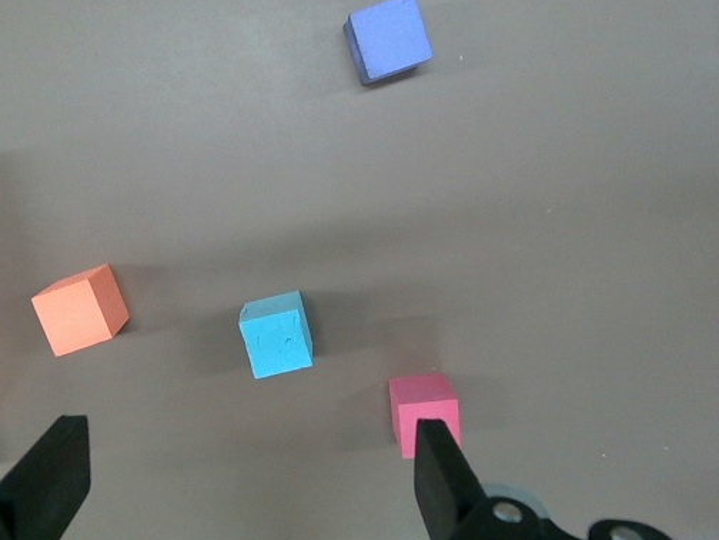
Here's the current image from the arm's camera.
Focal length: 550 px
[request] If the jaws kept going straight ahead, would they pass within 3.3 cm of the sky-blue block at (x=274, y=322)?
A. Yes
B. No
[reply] B. No
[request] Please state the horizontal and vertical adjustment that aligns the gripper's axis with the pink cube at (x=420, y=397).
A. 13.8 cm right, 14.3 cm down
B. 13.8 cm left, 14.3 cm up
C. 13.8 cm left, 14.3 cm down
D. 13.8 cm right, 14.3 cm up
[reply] A. 13.8 cm right, 14.3 cm down
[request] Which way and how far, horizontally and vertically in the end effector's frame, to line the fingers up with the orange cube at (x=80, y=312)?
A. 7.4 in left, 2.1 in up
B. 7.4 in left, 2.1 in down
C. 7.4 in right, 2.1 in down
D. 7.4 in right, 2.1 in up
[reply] B. 7.4 in left, 2.1 in down
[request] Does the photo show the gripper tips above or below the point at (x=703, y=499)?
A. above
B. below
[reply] A. above
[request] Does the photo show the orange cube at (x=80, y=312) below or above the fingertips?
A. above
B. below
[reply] A. above
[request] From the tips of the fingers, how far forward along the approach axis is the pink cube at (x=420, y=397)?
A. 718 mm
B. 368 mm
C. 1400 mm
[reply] B. 368 mm
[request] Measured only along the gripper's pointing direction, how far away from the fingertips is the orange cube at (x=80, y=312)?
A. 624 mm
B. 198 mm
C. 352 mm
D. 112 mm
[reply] C. 352 mm
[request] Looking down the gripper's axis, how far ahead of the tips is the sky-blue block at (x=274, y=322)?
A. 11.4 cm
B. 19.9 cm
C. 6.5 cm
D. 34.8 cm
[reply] D. 34.8 cm
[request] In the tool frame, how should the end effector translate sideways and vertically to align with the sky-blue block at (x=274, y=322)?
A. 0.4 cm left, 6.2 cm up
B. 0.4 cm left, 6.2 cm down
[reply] B. 0.4 cm left, 6.2 cm down
